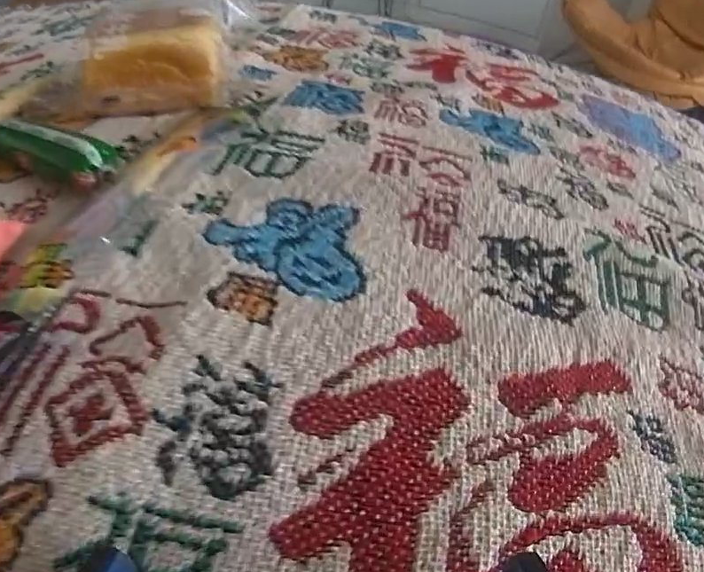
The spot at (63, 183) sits 0.212 meters from the camera.
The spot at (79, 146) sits 0.198 meters from the camera.
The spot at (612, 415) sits 0.163 meters from the camera.
